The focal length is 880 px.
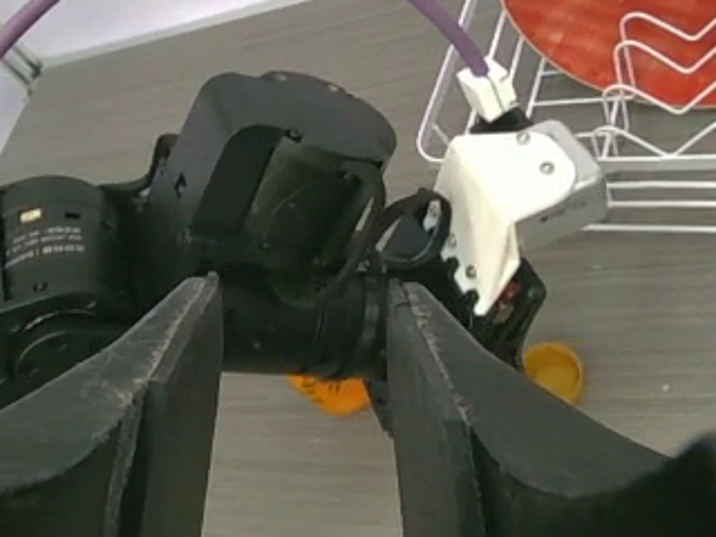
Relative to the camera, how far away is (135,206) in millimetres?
329

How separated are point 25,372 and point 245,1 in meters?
0.701

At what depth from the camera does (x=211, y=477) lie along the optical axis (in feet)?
1.986

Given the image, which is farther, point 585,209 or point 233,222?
point 585,209

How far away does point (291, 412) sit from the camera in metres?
0.603

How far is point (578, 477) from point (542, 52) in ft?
1.776

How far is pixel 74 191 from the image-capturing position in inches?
12.39

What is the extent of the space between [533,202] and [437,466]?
256mm

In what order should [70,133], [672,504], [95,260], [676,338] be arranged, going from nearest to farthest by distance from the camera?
[672,504] < [95,260] < [676,338] < [70,133]

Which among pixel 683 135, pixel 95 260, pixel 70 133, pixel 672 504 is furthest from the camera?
pixel 70 133

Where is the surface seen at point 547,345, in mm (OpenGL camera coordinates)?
(113, -46, -537)

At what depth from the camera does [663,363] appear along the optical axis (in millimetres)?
507

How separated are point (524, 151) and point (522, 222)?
0.029 metres

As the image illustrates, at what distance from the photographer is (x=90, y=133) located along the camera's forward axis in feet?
2.991

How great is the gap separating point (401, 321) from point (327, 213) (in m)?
0.175

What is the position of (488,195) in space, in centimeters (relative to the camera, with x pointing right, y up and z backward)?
(5.1, 2.9, -34.6)

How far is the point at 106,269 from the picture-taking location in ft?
0.969

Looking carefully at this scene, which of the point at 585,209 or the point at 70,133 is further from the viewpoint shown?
the point at 70,133

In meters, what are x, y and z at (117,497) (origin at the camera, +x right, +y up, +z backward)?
(-0.022, -0.021, -0.081)

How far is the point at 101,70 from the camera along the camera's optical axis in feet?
3.195

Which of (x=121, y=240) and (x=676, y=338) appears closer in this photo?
(x=121, y=240)

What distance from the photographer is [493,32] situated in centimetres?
70.8

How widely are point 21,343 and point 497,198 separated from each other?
0.598 feet
